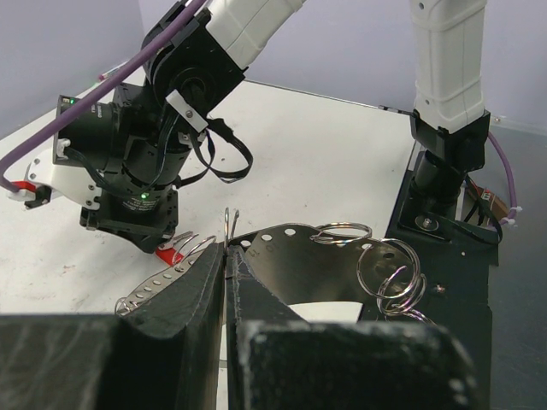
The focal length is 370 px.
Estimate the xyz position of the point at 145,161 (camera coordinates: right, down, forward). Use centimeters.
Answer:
(-10.8, -3.7, 30.4)

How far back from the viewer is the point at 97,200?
33.0cm

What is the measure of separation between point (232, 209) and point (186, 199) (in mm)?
75

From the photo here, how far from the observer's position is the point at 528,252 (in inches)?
20.06

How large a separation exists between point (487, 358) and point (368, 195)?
0.264 m

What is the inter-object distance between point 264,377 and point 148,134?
290mm

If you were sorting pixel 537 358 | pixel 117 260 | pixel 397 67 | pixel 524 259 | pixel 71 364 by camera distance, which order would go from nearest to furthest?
pixel 71 364 → pixel 537 358 → pixel 117 260 → pixel 524 259 → pixel 397 67

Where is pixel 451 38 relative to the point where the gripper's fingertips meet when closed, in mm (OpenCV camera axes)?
(190, -179, 225)

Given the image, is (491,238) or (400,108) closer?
(491,238)

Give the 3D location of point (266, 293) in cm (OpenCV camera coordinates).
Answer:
(-0.2, 2.2, 9.4)

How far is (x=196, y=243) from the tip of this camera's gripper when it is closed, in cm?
35.7

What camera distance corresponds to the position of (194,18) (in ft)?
0.877

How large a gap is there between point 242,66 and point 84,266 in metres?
0.335

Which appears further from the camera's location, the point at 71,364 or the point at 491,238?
the point at 491,238

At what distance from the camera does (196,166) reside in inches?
24.32

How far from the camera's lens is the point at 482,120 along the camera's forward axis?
46.2 cm

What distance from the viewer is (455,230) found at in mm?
528

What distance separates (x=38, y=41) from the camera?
708mm

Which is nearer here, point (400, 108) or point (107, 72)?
point (400, 108)

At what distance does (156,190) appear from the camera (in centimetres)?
33.4

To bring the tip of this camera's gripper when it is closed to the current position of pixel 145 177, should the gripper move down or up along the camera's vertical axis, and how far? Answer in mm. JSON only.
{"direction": "up", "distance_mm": 43}

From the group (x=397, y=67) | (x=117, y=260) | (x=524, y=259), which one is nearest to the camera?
(x=117, y=260)

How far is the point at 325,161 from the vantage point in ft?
2.108

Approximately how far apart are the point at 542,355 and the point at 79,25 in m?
0.982

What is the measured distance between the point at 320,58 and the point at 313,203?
1.380ft

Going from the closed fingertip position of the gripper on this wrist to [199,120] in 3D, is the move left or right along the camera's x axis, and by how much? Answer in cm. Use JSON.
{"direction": "left", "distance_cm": 4.0}

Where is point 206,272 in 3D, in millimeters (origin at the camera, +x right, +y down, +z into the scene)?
(-20, 20, 107)
